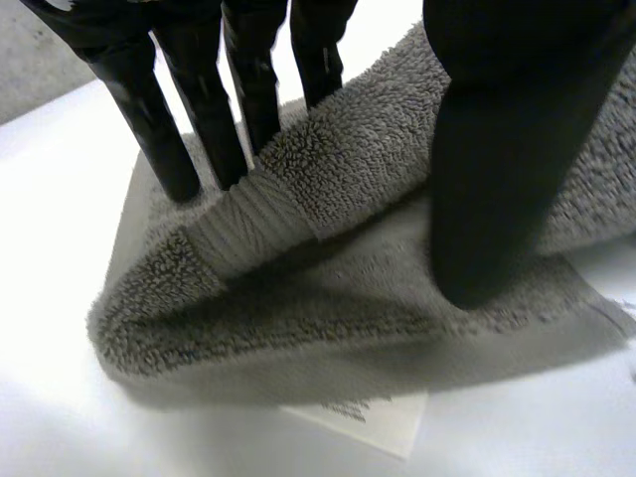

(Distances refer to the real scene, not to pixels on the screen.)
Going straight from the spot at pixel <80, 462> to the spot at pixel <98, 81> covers 54.1 cm.
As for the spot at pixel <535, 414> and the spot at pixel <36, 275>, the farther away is the spot at pixel <36, 275>.
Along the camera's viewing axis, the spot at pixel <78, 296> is 28.5 cm out.
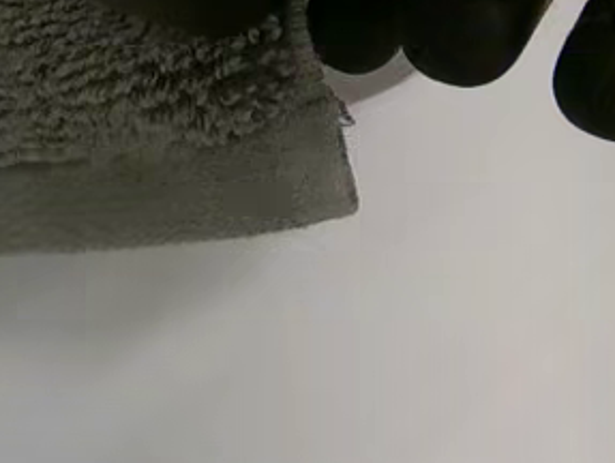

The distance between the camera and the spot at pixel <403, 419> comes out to 37.2 cm.
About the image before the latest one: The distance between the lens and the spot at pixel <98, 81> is 56.9 cm.
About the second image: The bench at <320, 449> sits 34.5 cm from the camera.
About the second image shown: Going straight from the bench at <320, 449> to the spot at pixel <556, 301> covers 16.7 cm.
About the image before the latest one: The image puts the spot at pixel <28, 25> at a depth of 51.8 cm.
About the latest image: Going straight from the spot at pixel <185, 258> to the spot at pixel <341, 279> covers 7.3 cm.
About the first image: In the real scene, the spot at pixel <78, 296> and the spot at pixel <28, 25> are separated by 45.5 cm, point to point.
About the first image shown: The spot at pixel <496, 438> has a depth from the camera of 18.1 cm.
